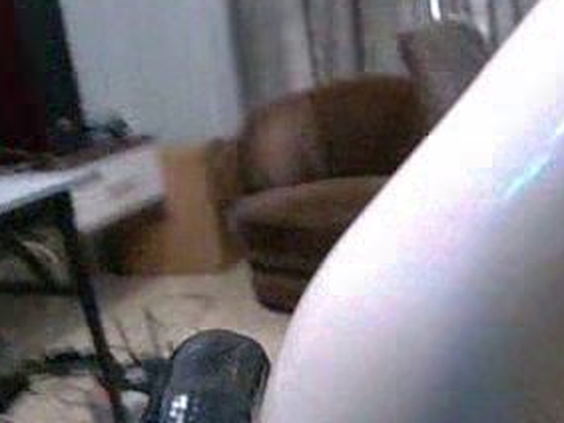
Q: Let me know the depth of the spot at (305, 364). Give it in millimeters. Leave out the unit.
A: 65
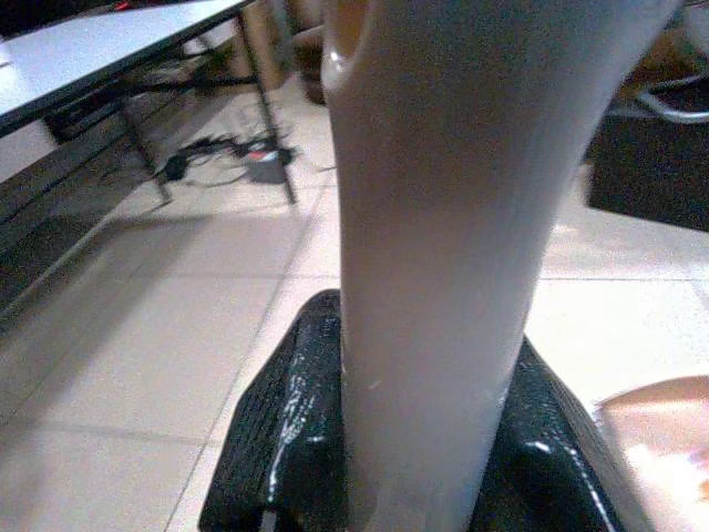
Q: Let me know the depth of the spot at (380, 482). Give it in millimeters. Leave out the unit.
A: 60
